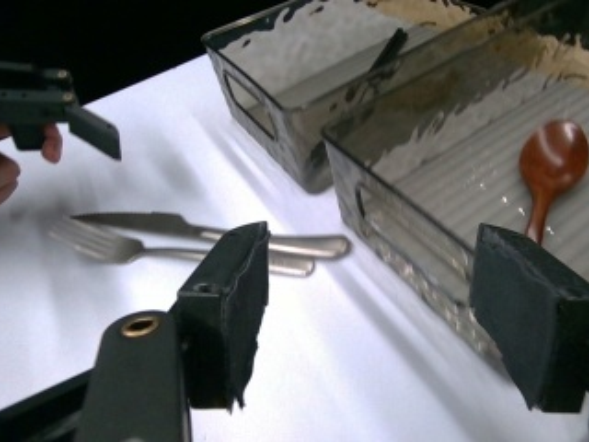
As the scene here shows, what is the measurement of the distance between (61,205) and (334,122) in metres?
0.266

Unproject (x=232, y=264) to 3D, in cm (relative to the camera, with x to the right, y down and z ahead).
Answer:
(-1.2, 0.8, 8.0)

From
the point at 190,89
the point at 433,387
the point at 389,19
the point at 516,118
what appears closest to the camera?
the point at 433,387

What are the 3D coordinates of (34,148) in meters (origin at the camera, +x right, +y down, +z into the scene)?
(-0.175, -0.049, 0.285)

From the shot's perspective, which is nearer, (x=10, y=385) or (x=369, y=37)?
(x=10, y=385)

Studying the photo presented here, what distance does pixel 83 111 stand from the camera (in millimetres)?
276

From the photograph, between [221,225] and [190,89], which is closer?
[221,225]

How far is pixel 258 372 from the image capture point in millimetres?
222

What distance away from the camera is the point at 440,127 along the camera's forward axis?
11.16 inches

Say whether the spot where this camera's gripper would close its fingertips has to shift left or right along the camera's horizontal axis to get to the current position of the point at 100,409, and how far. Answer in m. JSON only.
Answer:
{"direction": "left", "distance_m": 0.043}

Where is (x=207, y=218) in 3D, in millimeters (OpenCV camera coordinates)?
(-66, -2, 312)

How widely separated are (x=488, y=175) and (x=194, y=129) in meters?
0.273

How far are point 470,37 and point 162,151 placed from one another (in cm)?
28.1

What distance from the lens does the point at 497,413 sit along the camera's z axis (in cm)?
17.8

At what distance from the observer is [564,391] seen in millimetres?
68

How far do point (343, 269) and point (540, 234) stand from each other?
120 mm

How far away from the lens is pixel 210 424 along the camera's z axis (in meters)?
0.210

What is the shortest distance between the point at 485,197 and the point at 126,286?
254 mm

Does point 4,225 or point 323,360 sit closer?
point 323,360

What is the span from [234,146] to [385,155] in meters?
0.153

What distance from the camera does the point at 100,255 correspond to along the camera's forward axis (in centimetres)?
31.2

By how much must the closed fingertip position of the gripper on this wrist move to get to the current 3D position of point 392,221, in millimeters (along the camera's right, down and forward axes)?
(32, -6, 91)

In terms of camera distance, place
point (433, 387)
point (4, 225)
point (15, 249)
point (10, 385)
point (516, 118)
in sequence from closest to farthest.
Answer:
point (433, 387) < point (10, 385) < point (516, 118) < point (15, 249) < point (4, 225)

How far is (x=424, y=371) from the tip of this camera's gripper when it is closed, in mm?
122

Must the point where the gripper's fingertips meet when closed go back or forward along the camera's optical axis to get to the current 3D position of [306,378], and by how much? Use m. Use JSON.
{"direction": "forward", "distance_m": 0.102}

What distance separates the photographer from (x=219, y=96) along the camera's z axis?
0.431m

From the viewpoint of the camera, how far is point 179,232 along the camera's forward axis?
12.05 inches
